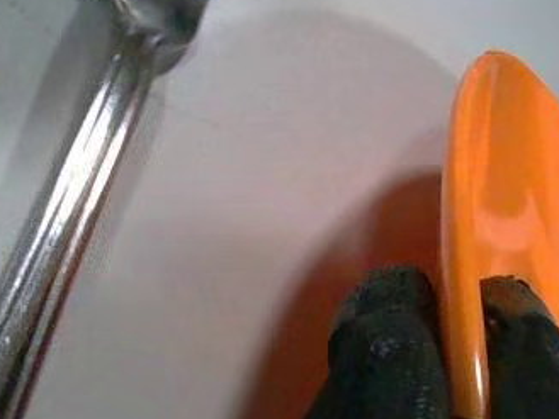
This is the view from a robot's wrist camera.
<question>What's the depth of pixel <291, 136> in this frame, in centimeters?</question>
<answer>~14.0 centimeters</answer>
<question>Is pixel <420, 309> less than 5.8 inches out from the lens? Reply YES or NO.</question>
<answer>YES</answer>
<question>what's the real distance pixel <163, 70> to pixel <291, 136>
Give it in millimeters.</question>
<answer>~33 millimeters</answer>
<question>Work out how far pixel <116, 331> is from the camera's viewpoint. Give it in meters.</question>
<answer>~0.098 meters</answer>
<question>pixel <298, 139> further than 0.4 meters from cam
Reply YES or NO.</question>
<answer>NO</answer>
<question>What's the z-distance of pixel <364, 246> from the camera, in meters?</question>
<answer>~0.149 meters</answer>
